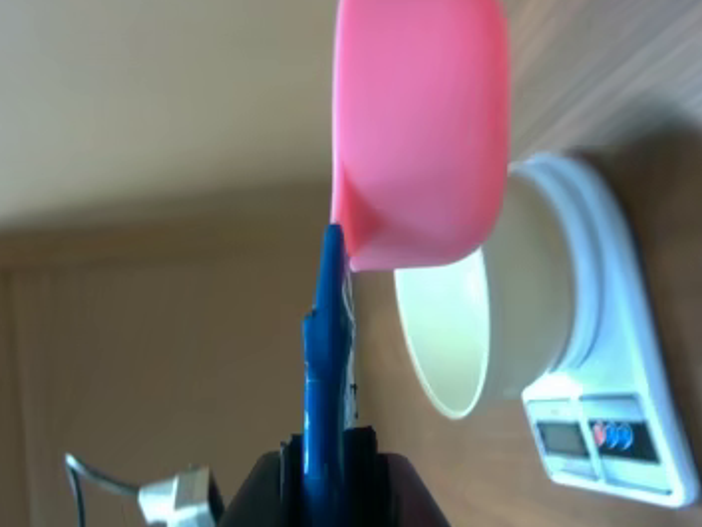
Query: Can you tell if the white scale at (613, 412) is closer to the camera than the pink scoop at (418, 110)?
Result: no
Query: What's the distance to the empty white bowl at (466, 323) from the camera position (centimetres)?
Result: approx. 48.6 cm
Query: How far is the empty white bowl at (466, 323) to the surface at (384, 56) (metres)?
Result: approx. 0.378 m
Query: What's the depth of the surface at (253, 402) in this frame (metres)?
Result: approx. 1.130 m
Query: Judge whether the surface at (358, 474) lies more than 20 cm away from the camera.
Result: no
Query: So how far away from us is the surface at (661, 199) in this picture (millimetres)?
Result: approx. 350 mm
